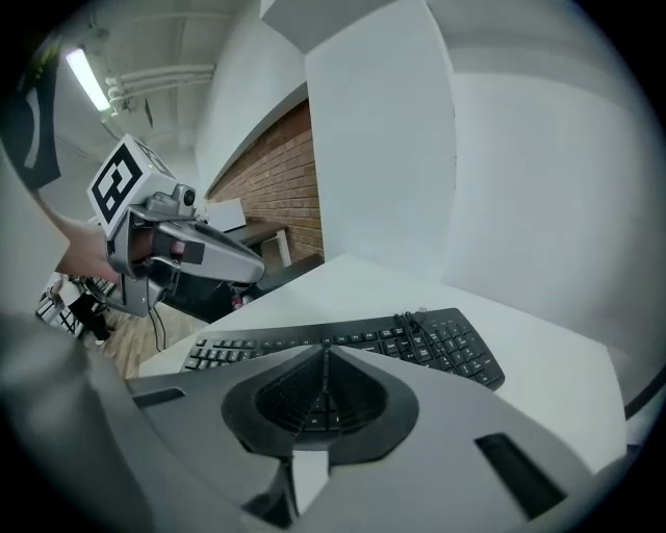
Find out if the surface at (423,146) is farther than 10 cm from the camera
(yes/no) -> yes
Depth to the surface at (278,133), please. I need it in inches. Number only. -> 30.8
